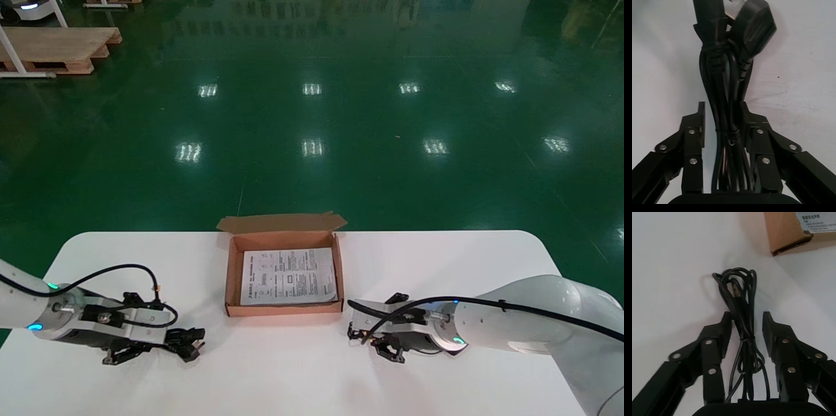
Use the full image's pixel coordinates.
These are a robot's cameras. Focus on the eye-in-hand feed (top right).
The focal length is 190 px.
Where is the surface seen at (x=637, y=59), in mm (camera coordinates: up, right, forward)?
(46, -105, 189)

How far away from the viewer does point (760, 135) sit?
4.56 inches

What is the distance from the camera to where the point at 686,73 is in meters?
0.182

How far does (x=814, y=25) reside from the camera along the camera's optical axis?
15.0 centimetres

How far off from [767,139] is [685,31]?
124 mm

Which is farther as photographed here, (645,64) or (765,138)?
(645,64)

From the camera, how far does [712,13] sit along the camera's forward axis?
0.129 metres

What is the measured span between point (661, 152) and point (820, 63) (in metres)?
0.137

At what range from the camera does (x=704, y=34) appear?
136 mm

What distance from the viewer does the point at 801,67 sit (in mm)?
161

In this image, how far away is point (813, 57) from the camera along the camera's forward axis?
6.19 inches

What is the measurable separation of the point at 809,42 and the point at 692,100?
0.118m

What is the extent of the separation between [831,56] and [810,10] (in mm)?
39

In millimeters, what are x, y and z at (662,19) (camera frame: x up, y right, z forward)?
(80, -69, 171)

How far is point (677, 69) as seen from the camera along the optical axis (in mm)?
183

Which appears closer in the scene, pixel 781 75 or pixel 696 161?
pixel 696 161

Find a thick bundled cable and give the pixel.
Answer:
(723,84)

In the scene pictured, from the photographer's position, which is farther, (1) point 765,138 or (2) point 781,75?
(2) point 781,75
